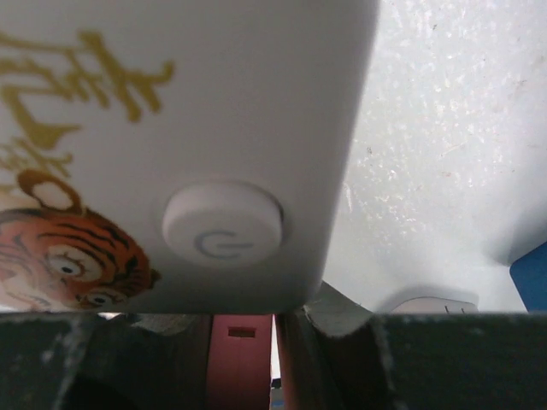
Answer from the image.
depth reading for the spot at 354,179 = 0.159 m
depth reading for the spot at 417,276 = 0.226 m
depth reading for the spot at 355,169 = 0.154 m
depth reading for the spot at 248,372 = 0.092 m
